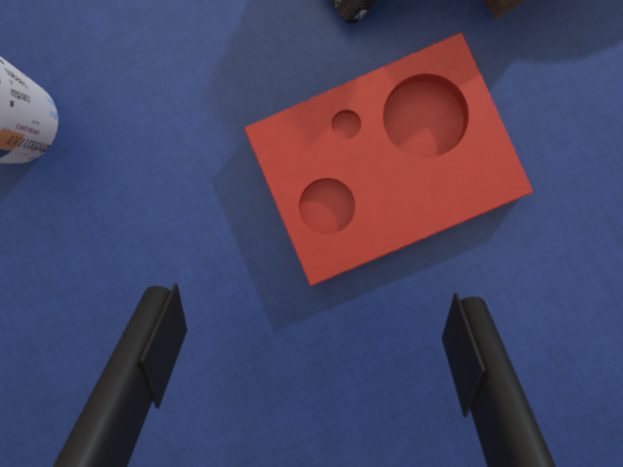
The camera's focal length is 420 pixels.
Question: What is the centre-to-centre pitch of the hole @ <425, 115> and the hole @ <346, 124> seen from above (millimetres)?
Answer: 33 millimeters.

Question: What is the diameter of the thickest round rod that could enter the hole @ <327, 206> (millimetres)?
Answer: 24 millimeters.

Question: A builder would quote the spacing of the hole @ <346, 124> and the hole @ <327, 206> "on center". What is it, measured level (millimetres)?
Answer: 35 millimeters.

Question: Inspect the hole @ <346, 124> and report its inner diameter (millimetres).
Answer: 13 millimeters.

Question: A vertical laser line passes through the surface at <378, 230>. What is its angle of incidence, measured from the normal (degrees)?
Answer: 0 deg.

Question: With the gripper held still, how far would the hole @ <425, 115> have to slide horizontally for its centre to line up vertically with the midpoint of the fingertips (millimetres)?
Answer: 86 millimeters.

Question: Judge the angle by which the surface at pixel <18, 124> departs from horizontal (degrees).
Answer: 82 deg.

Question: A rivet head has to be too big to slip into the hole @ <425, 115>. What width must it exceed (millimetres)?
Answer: 35 millimeters.

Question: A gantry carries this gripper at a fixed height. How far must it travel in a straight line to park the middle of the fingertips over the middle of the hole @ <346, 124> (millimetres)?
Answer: 72 millimeters.

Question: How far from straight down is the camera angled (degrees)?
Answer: 5 deg.

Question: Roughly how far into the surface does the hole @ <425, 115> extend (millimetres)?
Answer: 9 millimeters.

